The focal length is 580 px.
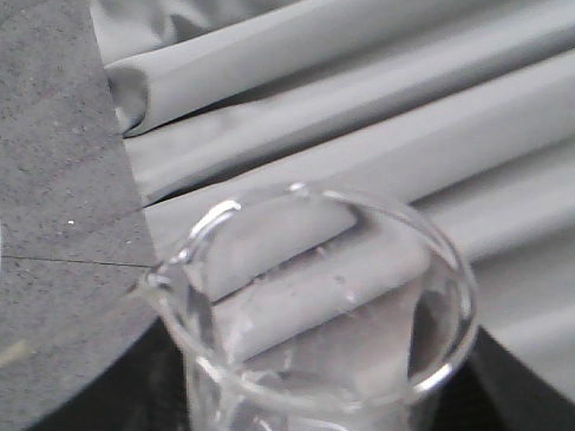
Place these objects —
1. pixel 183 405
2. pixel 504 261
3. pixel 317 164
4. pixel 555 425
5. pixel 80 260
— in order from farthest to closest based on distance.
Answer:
pixel 317 164 > pixel 504 261 > pixel 80 260 > pixel 183 405 > pixel 555 425

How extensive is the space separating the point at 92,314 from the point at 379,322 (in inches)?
16.87

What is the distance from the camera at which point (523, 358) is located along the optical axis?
51.7 cm

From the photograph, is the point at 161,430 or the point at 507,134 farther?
the point at 507,134

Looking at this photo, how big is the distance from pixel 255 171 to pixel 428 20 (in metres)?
0.250

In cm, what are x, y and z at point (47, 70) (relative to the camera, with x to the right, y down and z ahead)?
(-22.8, -13.9, 56.1)

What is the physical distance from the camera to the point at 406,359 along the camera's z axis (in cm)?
9.7

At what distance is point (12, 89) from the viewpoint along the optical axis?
1.632ft

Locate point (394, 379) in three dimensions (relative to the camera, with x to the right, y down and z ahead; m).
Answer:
(0.017, 0.026, 0.094)

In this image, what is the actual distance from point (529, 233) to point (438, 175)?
0.101m

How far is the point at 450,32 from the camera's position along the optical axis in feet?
2.028

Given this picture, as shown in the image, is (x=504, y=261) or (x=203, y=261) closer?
(x=203, y=261)

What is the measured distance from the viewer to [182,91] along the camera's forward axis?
2.101 feet

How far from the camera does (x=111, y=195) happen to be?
59.5 centimetres

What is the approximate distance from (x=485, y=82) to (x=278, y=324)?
51.9cm

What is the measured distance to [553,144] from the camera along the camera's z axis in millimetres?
560

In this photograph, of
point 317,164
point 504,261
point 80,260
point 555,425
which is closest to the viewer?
point 555,425

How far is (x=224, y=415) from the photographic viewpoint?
7.6 cm

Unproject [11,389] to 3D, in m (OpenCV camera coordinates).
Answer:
(-0.175, 0.109, 0.387)

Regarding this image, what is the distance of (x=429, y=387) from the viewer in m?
0.104

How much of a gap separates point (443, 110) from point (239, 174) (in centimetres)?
22.8
